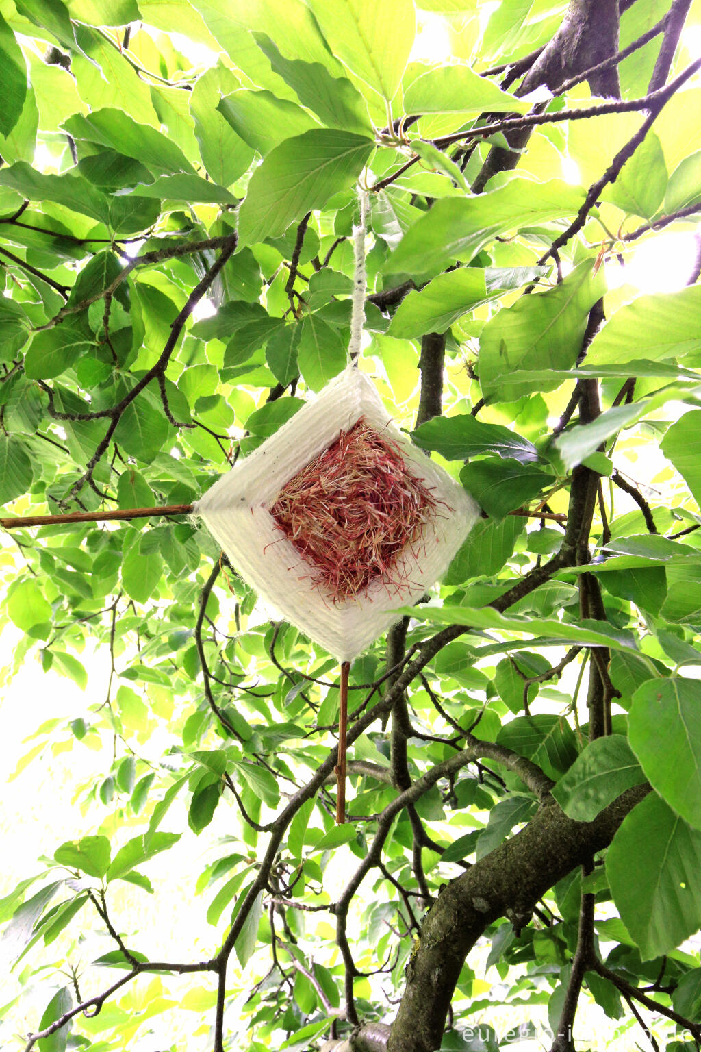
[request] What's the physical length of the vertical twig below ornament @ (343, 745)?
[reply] 11.9 centimetres.
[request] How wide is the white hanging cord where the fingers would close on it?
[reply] 0.7 centimetres.
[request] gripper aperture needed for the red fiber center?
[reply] 11.1 centimetres.
